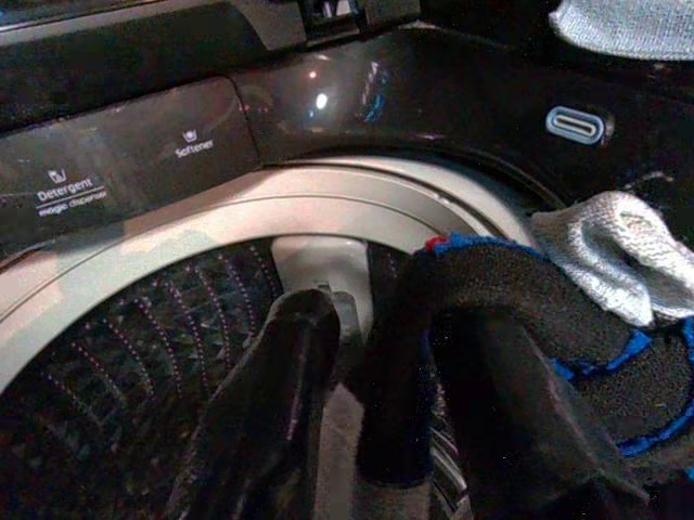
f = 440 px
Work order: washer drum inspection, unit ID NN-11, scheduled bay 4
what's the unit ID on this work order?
NN-11
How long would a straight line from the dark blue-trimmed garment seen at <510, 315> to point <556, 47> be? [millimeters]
232 millimetres
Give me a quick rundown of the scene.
The view looks down into a dark top-load washing machine with a light-coloured ring around the drum. Two dark gripper fingers reach in, with a dark piece of fabric at the right one. Light grey knit fabric is on the right side, and there are detergent and softener labels on the left.
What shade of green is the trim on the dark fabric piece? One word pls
Blue
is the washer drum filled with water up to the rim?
No, there's no water up at the rim.
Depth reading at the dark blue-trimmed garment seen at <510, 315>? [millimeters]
78 millimetres
